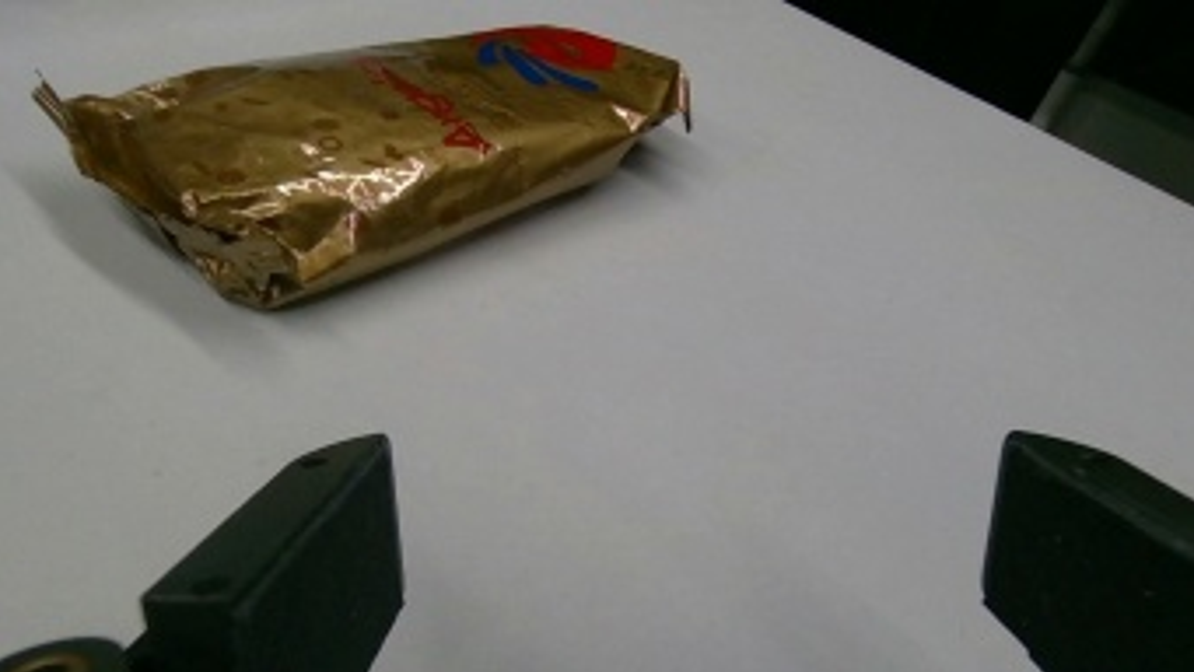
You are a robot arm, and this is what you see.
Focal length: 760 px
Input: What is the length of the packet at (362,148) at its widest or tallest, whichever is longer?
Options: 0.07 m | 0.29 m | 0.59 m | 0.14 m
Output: 0.14 m
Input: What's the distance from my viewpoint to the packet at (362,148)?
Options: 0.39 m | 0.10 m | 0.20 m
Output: 0.20 m
